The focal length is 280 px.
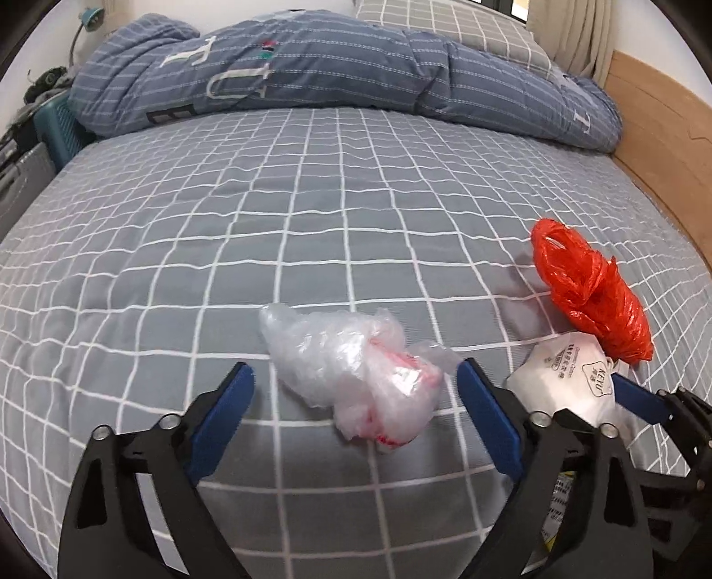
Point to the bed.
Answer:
(221, 248)

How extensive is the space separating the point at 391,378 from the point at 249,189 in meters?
0.253

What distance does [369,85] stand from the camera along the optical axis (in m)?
0.466

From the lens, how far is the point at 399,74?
1.464 feet

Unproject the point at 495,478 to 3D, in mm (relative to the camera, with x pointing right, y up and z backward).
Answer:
(76, -102, -110)

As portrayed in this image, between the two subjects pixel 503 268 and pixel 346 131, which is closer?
pixel 503 268

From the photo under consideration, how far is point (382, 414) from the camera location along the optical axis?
9.6 cm

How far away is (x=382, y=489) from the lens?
0.110 metres

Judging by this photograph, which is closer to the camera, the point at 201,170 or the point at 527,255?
the point at 527,255

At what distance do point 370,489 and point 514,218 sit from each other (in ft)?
0.975

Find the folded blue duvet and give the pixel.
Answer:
[311, 69]

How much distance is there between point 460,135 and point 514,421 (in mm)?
579

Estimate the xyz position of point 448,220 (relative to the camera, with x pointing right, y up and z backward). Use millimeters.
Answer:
(88, 67, -249)

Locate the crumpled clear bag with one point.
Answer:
(357, 380)

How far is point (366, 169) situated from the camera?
316 millimetres

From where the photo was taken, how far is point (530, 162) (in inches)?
17.50

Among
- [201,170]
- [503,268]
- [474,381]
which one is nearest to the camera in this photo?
[474,381]

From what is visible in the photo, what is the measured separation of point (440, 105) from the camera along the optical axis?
0.510m

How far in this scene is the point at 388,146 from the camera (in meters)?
0.379

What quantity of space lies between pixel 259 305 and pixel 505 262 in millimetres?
200
